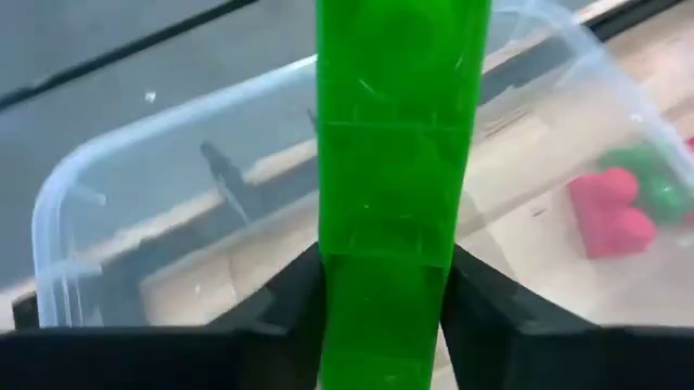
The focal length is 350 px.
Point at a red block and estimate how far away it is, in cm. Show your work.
Location: (615, 226)
Edges: (602, 172), (624, 254)
Size in the image = √((624 − 602)² + (254 − 172)²) = 85 px
Real size ≈ 6.1 cm
Distance = focal length × real size ÷ size in the image = 350 × 6.1 ÷ 85 = 25.1 cm
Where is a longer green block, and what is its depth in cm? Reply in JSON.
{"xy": [401, 47], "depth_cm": 7.0}
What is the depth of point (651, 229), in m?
0.239
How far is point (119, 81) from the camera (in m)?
1.429
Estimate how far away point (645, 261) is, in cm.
26.6
